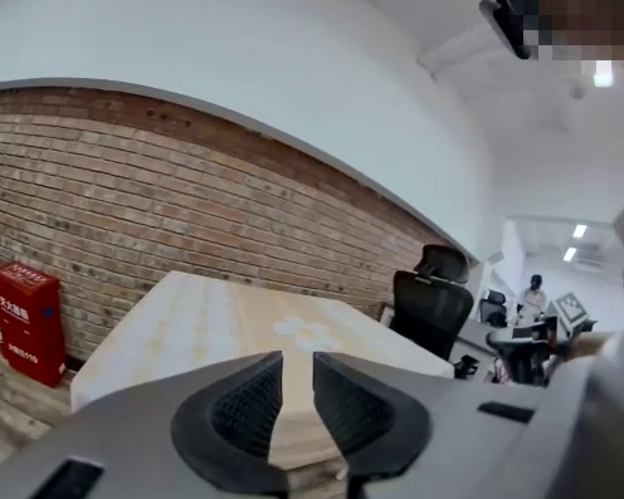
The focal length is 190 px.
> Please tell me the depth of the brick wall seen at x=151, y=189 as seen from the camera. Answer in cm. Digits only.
65.1
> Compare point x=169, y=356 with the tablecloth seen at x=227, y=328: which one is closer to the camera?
point x=169, y=356
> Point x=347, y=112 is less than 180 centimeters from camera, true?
yes
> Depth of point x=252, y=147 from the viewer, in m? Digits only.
0.829
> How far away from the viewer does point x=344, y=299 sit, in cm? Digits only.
117.5
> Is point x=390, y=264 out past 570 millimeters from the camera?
yes
